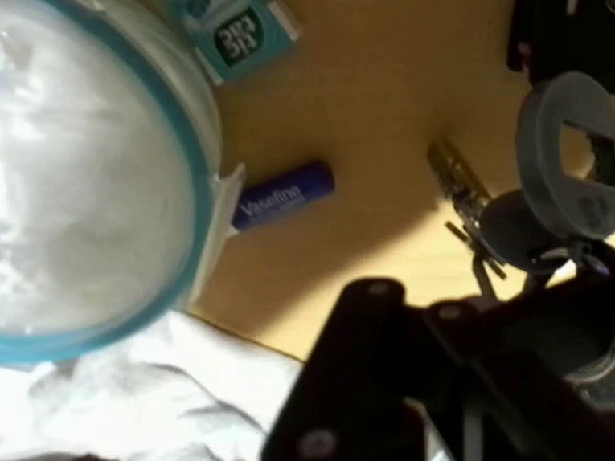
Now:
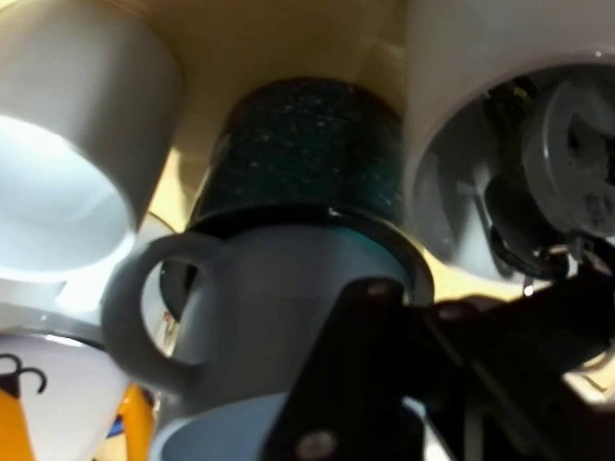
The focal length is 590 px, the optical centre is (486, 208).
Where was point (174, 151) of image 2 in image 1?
hidden
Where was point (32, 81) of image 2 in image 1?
hidden
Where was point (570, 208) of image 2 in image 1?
moved
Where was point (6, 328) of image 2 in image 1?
out of view
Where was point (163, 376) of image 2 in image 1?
out of view
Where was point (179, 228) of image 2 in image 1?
out of view
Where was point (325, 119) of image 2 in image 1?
out of view
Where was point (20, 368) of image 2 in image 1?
out of view
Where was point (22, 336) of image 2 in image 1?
out of view
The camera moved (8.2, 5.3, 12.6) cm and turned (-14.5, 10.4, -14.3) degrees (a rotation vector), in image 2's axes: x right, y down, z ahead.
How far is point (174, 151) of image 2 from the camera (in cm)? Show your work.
Match in image 1: hidden, so can't triangulate
Depth by eye ≈ 28.5 cm
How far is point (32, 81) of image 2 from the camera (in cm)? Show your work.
Match in image 1: hidden, so can't triangulate
Depth by eye ≈ 18.9 cm
